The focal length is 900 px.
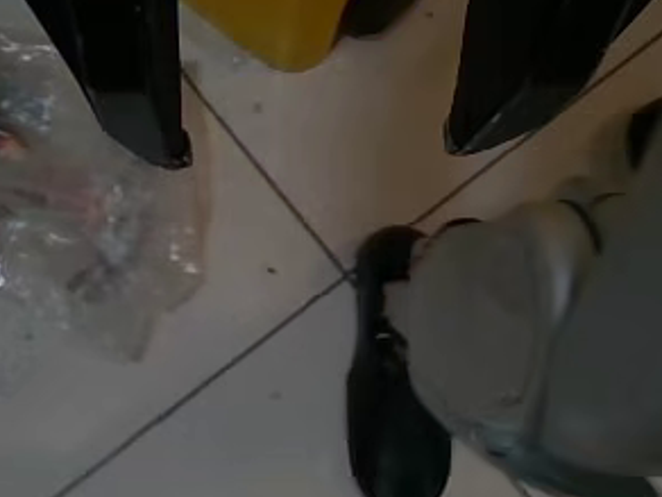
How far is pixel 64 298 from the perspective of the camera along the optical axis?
58.1 centimetres

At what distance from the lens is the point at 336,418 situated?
2.001 feet

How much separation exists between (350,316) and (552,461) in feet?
1.133

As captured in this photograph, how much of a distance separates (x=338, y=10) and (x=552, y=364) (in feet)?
1.323

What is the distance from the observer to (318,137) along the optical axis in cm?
64.8

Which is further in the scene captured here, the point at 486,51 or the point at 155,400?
the point at 155,400

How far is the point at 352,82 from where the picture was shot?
660 mm

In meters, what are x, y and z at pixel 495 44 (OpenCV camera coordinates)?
(0.016, -0.021, 0.094)

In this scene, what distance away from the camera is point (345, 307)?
62.5 centimetres

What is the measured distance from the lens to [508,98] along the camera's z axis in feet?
0.311

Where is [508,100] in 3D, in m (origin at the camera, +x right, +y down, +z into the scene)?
(0.018, -0.015, 0.095)

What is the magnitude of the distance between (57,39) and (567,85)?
4.9cm

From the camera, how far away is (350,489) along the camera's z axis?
606 millimetres

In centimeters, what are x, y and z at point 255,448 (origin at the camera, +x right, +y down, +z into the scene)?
(-5.2, 13.4, 59.5)

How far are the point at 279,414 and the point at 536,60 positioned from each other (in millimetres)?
533

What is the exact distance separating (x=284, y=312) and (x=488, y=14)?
1.736ft

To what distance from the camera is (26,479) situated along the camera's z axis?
1.854ft

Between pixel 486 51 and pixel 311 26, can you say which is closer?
pixel 486 51

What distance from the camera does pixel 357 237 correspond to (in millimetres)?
637

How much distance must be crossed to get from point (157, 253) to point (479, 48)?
0.521 m
